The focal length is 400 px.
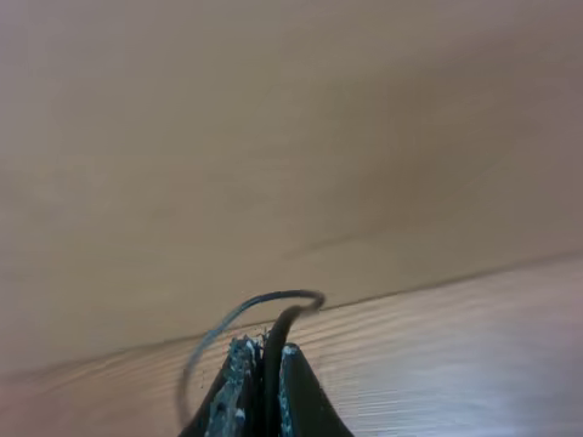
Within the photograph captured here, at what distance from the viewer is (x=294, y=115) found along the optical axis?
239 millimetres

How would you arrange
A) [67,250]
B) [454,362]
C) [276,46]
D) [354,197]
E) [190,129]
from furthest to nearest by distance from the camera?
[454,362], [67,250], [354,197], [190,129], [276,46]

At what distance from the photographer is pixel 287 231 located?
0.332m

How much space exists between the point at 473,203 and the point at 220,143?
20.6cm

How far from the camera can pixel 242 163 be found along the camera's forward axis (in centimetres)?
26.8

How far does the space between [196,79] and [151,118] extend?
0.132 feet

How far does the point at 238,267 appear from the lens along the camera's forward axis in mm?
373

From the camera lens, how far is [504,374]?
35.4cm

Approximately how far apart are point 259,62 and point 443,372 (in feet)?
1.058

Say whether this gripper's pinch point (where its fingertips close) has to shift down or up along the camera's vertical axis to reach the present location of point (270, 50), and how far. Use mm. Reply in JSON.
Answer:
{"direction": "up", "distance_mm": 122}

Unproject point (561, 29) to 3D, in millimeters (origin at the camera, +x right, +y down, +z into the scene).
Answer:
(141, -99, 209)

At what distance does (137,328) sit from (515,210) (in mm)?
417

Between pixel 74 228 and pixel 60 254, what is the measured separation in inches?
1.82

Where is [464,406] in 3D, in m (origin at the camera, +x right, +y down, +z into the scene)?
(0.153, 0.166, 0.353)

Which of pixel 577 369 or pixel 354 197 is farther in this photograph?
pixel 577 369

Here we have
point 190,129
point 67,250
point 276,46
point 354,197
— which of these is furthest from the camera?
point 67,250

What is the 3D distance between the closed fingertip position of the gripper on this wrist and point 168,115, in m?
0.182

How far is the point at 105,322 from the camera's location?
44.9cm

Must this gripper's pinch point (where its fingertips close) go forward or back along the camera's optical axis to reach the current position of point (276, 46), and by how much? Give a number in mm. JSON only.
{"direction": "forward", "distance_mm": 108}

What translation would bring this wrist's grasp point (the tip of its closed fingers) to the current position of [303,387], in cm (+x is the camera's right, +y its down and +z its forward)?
(0.6, -0.4, -2.5)

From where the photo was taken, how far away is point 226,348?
478 mm

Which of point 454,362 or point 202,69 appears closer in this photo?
point 202,69

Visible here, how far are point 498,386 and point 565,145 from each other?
212mm

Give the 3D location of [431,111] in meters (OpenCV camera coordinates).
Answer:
(0.086, -0.066, 0.245)

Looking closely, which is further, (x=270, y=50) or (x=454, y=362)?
(x=454, y=362)

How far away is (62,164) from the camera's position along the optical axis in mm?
257

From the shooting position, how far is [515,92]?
0.238 metres
